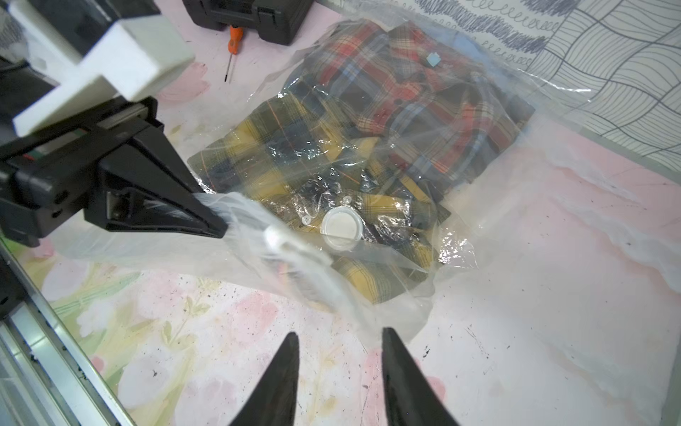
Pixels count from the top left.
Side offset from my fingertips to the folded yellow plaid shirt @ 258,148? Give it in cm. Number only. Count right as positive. -12.5
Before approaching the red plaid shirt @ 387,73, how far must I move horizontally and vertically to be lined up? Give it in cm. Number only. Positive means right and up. (7.8, 9.9)
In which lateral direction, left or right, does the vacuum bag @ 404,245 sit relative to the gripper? right
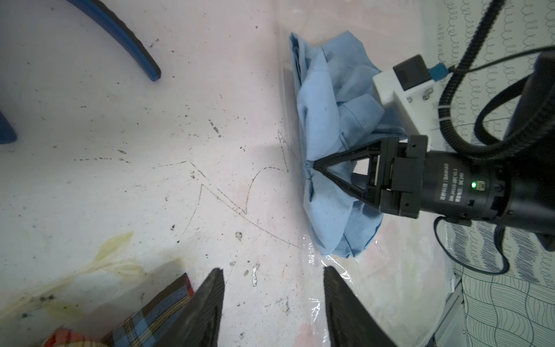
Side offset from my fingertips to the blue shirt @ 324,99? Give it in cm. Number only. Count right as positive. 5.0
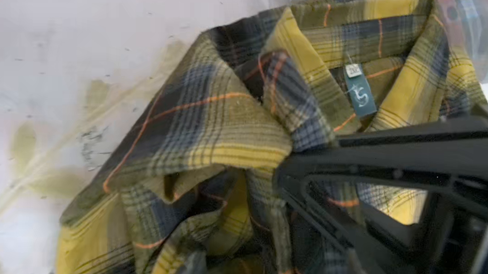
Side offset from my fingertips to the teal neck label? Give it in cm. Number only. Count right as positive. 5.9
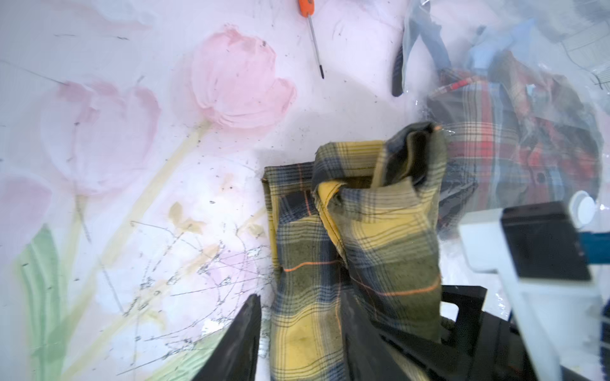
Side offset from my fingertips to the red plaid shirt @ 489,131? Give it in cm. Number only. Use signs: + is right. 24.5
